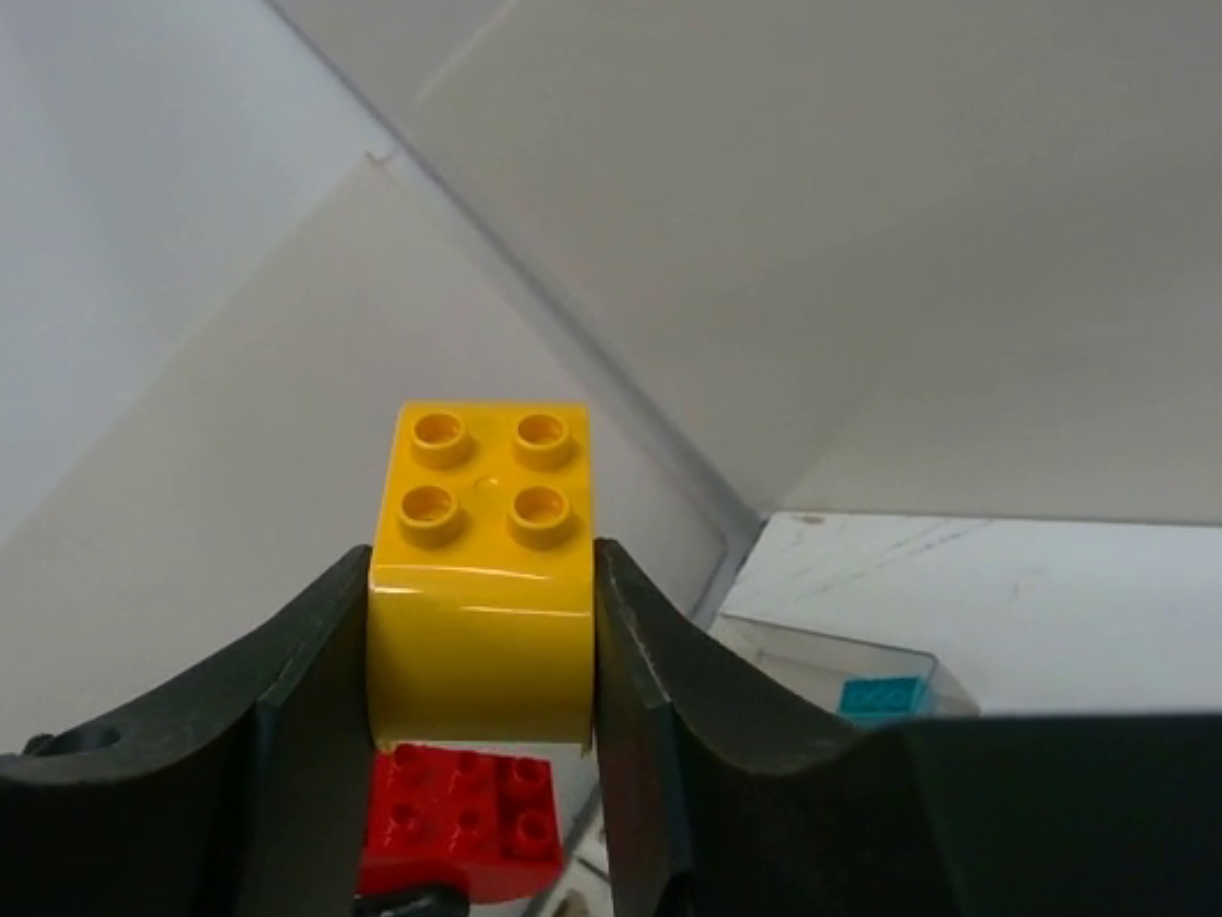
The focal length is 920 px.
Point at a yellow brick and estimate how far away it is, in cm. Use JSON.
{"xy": [482, 552], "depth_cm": 12.9}
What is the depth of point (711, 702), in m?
0.08
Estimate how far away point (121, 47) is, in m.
0.76
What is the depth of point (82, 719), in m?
0.71
